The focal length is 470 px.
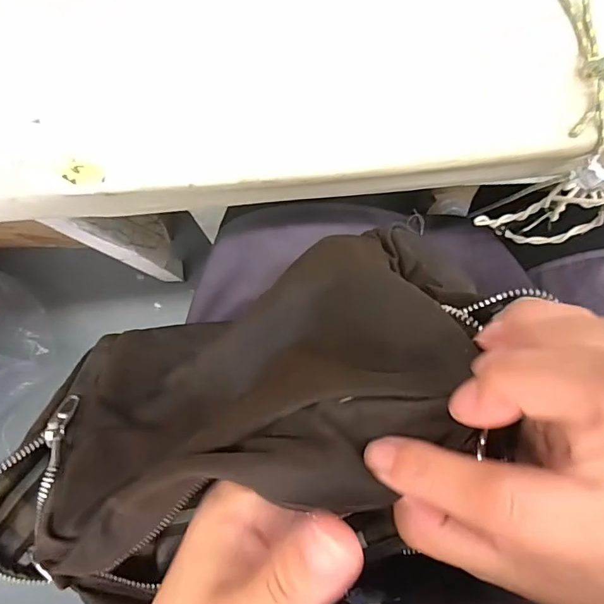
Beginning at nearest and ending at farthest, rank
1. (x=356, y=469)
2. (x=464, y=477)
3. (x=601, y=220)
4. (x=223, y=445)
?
(x=464, y=477), (x=356, y=469), (x=223, y=445), (x=601, y=220)

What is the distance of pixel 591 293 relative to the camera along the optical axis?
1.159 feet

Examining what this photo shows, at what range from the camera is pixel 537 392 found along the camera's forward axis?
0.12m

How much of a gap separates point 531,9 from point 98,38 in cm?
19.8

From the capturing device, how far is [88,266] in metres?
0.95

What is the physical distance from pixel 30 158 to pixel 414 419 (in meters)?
0.19

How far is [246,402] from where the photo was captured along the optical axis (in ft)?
0.63

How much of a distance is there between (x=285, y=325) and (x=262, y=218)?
0.14 metres

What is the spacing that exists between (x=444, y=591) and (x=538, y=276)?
273 millimetres

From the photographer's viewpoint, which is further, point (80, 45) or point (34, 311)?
point (34, 311)

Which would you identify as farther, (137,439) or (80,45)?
(137,439)

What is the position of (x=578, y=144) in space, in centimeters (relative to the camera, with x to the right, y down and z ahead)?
(13.4, -7.5, 23.3)

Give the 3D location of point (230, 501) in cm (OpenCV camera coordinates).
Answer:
(-2.5, 7.2, 16.6)

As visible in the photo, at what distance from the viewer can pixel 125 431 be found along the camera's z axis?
243mm

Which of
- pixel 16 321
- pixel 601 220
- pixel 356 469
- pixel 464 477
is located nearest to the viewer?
pixel 464 477

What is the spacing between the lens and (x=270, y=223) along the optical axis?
0.34 meters

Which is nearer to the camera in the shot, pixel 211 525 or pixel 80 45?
pixel 211 525

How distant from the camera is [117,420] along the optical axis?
0.26 metres

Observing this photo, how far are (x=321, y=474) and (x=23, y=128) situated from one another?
0.18 metres

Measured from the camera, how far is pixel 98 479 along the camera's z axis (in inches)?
8.72

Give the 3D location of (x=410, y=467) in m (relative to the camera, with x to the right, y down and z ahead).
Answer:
(0.033, 0.052, 0.143)

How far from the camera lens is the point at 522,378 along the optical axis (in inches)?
4.93

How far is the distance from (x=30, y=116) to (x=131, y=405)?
0.503 feet
